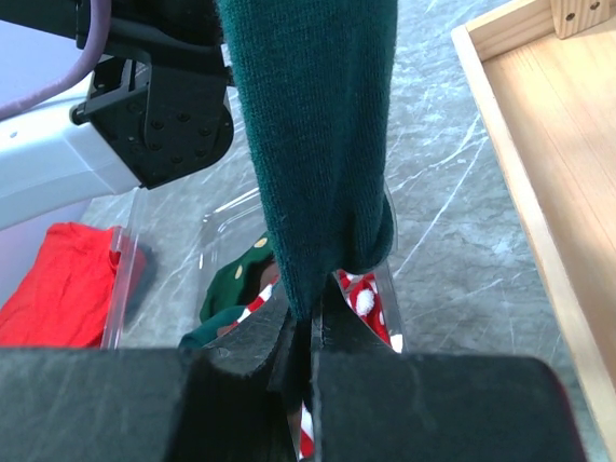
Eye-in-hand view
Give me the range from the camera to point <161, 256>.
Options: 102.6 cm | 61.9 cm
61.9 cm
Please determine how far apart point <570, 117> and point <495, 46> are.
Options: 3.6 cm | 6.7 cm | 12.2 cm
12.2 cm
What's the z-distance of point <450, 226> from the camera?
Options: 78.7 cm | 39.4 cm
39.4 cm
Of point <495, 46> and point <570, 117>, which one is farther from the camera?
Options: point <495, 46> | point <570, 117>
point <495, 46>
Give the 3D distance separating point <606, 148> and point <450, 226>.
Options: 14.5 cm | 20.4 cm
14.5 cm
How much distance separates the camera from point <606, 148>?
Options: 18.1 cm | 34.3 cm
34.3 cm
